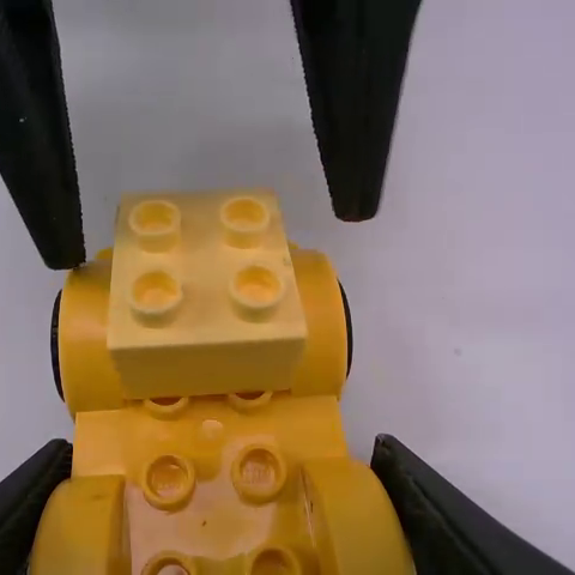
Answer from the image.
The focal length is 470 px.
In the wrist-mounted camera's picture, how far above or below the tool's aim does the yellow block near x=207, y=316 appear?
That's 3.7 centimeters up, gripper frame.
